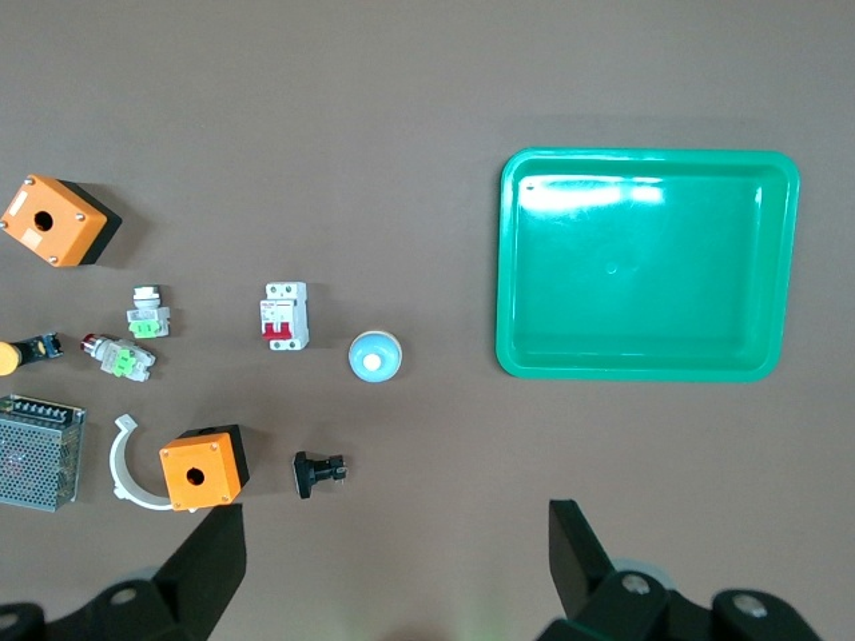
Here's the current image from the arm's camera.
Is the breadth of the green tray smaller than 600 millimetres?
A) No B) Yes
B)
